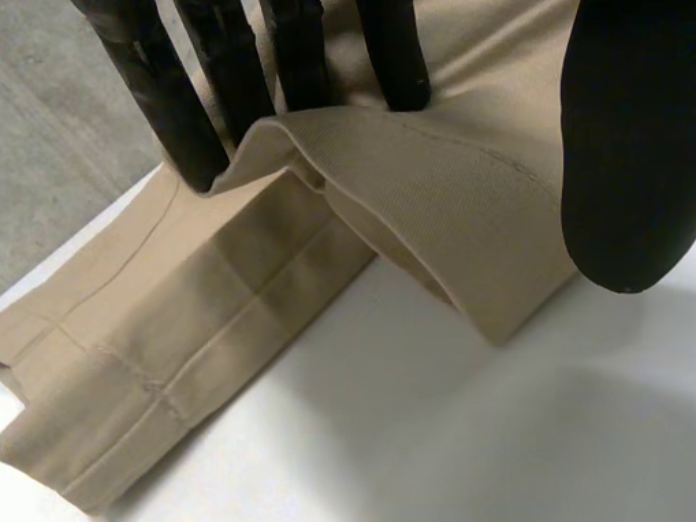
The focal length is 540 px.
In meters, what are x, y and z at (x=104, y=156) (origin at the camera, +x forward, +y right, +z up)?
(0.578, -0.256, 0.111)

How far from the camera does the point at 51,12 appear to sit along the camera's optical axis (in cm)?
53.2

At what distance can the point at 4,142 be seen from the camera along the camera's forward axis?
529mm

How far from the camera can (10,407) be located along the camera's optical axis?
0.278 meters

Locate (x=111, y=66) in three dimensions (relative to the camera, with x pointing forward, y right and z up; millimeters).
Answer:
(569, -247, 205)

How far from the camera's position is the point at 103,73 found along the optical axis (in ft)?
1.853

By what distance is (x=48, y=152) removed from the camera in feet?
1.803

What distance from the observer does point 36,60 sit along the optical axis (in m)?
0.532

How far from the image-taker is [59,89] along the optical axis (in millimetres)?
546

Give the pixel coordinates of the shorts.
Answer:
(421,211)

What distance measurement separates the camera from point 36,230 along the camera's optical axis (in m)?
0.554
